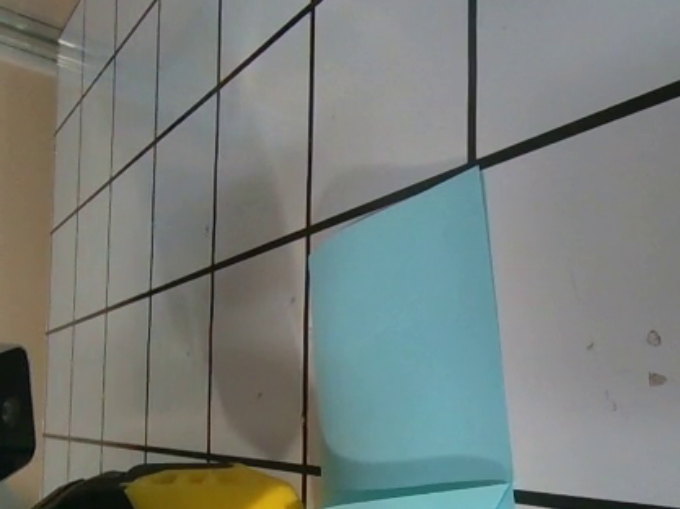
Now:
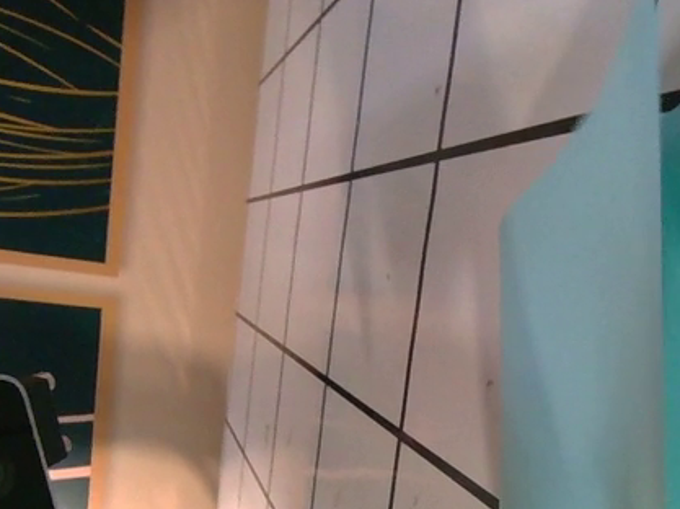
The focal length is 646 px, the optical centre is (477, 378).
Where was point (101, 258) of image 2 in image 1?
out of view
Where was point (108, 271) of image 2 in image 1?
out of view
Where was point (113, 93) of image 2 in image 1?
out of view
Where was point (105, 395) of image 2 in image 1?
out of view
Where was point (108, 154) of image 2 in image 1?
out of view
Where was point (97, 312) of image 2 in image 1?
out of view
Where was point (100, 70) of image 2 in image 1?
out of view
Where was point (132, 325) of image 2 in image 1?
out of view
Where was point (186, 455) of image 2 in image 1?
out of view
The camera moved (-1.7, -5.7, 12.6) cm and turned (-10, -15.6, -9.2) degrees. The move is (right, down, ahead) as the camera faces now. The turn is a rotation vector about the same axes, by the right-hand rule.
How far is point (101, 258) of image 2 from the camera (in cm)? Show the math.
In image 1: out of view, so can't triangulate
Estimated depth ≈ 60.4 cm
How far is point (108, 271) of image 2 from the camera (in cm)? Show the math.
In image 1: out of view, so can't triangulate
Estimated depth ≈ 60.8 cm
